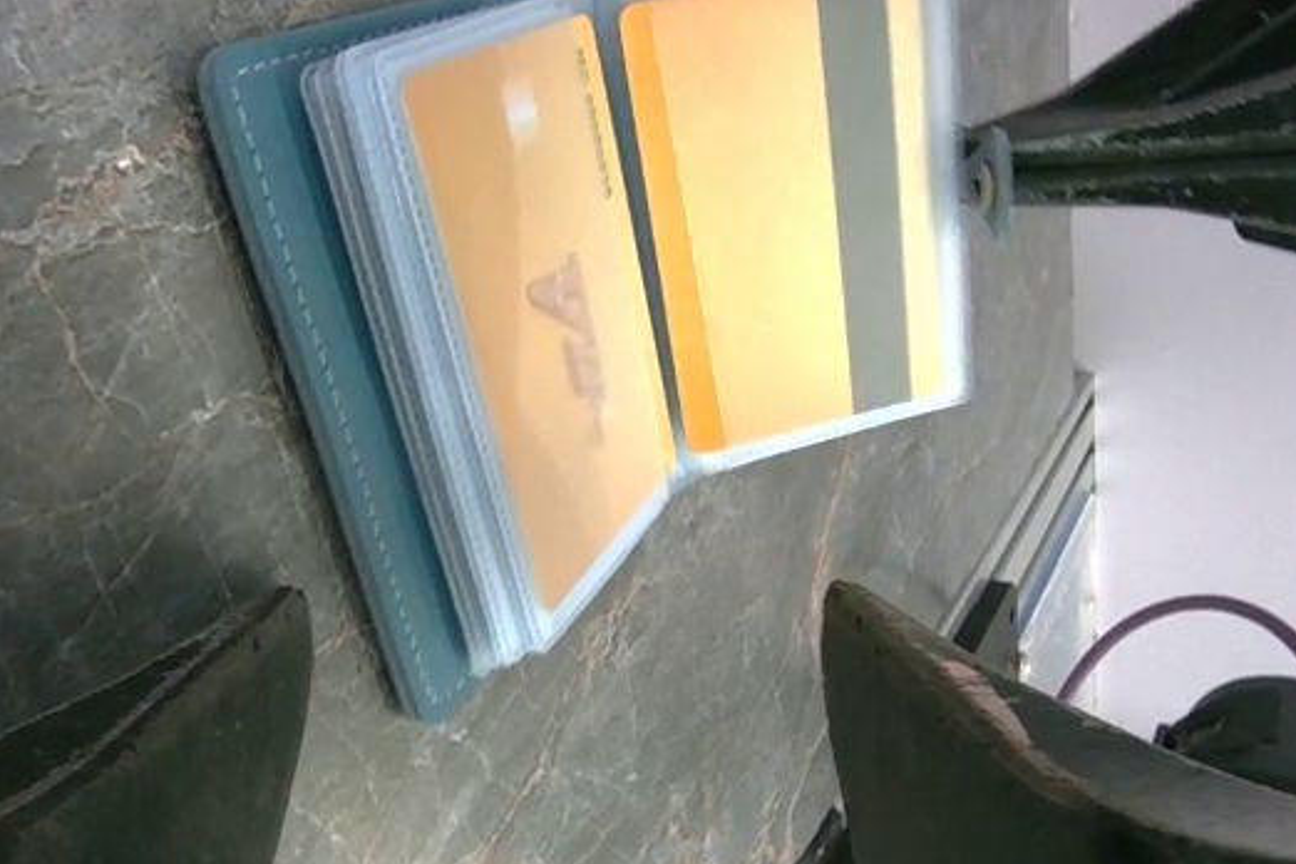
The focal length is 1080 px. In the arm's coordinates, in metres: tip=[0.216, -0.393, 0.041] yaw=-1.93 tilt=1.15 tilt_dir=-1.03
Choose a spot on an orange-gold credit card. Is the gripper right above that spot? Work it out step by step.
Orange-gold credit card: pixel (505, 103)
Going straight down, the gripper lands at: (432, 593)
Offset right in the picture ≈ 0.008 m
Offset up in the picture ≈ 0.072 m
Picture right, in the arm's axes = (cos(yaw), sin(yaw)) = (cos(-1.93), sin(-1.93)) = (-0.352, -0.936)
Picture up, in the arm's axes = (-sin(yaw), cos(yaw)) = (0.936, -0.352)
Move = offset right × picture right + offset up × picture up = 0.008 × (-0.352, -0.936) + 0.072 × (0.936, -0.352) = (0.065, -0.033) m
Target = tip + move = (0.216, -0.393) + (0.065, -0.033) = (0.281, -0.426) m
Length of the move = √(0.065² + (-0.033)²) = 0.073 m
Lined up (within 0.02 m)? 0.073 ≥ 0.02, so no
